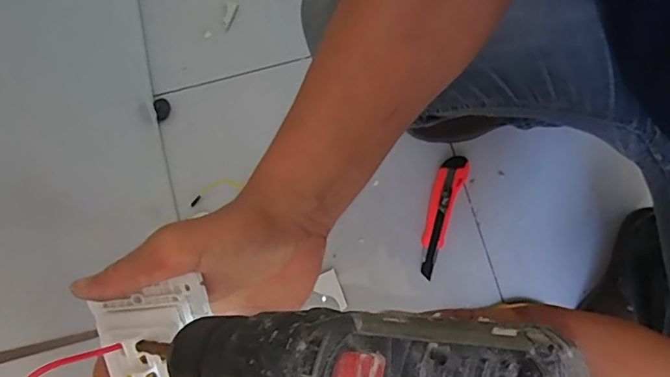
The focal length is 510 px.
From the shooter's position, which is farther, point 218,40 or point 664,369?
point 218,40

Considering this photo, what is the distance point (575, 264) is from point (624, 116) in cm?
30.9

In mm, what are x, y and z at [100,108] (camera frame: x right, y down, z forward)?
(-316, -107, 691)

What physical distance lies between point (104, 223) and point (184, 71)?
0.829 feet

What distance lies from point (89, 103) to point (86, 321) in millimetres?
283

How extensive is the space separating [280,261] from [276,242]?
0.042ft

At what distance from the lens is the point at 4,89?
1.893 ft

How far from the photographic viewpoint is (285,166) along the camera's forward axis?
0.292 metres

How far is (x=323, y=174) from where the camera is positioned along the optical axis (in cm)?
29.7

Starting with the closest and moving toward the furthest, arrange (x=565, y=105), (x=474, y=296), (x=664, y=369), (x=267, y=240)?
(x=664, y=369) → (x=267, y=240) → (x=565, y=105) → (x=474, y=296)

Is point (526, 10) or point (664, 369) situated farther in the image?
point (526, 10)

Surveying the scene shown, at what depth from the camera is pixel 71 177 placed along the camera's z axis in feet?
2.167

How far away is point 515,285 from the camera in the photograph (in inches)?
28.51

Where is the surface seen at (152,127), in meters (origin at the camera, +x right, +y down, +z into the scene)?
(-0.265, -0.088, 0.743)

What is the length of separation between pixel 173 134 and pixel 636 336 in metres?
0.669

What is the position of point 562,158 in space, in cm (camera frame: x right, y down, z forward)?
(33.3, -4.3, 74.9)

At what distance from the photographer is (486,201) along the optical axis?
2.452 feet

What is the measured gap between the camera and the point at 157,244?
10.20 inches

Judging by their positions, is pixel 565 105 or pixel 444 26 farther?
pixel 565 105

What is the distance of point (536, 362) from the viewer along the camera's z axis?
135 mm

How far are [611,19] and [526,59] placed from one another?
7.0cm

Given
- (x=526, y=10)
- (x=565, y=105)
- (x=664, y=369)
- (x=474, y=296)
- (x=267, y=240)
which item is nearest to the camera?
(x=664, y=369)

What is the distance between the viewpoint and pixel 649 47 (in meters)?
0.331
